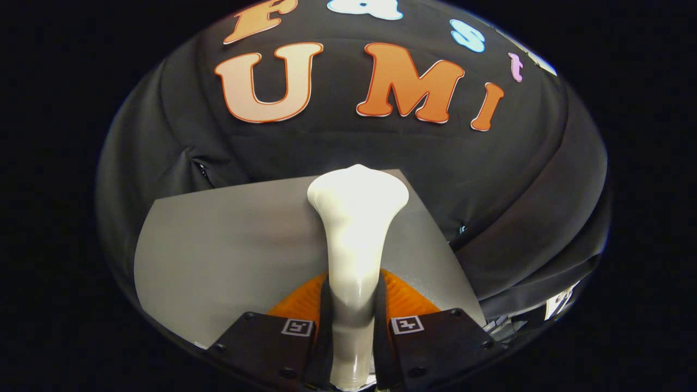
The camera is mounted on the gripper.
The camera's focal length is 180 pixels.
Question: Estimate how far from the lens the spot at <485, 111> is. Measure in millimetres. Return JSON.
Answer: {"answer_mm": 470}

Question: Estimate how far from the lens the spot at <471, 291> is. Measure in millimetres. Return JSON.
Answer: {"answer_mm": 151}

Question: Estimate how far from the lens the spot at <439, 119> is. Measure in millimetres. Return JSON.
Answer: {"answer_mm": 518}

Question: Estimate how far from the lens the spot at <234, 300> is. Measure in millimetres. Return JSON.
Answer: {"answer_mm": 119}

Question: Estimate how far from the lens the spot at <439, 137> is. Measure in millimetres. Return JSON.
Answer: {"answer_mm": 578}

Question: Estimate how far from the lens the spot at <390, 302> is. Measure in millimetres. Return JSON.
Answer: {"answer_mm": 86}

